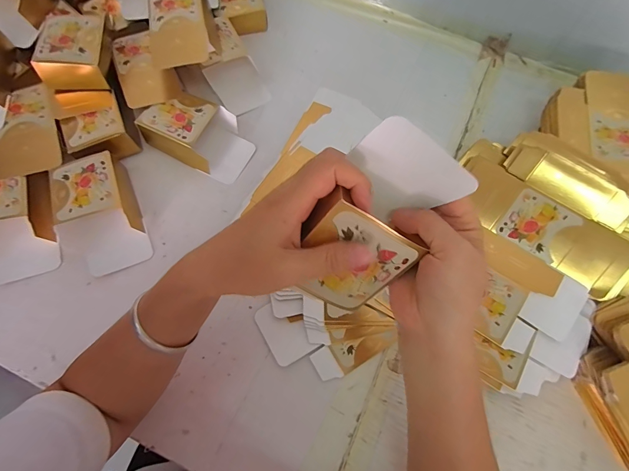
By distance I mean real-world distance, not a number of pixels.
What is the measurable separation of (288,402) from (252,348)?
0.069 m

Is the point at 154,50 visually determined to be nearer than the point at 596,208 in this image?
No

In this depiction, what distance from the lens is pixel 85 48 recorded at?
40.9cm

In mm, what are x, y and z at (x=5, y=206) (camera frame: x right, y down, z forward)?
(-349, -33, 381)

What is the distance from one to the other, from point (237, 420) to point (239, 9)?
0.559 meters

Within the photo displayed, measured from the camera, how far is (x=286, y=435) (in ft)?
1.128

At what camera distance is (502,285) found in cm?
36.8

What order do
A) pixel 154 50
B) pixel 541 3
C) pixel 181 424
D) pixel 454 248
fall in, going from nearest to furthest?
pixel 454 248 < pixel 181 424 < pixel 154 50 < pixel 541 3

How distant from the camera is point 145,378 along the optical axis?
11.28 inches

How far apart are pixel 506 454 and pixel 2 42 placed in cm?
77.5

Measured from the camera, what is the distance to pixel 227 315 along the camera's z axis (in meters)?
0.382

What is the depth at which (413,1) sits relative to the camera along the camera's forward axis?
1.813 feet

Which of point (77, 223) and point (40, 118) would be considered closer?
point (77, 223)

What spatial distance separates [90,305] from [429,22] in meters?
0.651

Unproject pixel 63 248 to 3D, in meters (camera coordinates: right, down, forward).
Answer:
(-0.293, 0.015, 0.393)

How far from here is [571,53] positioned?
0.505m

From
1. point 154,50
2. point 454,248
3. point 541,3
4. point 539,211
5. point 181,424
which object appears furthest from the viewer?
point 541,3

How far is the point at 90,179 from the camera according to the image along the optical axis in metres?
0.394

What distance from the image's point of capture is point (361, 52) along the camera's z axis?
1.782 feet

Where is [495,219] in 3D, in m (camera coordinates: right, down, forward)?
(0.208, -0.019, 0.387)

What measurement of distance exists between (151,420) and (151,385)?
7.7 cm

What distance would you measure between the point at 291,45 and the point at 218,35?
117mm

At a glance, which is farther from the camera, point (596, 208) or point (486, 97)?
point (486, 97)
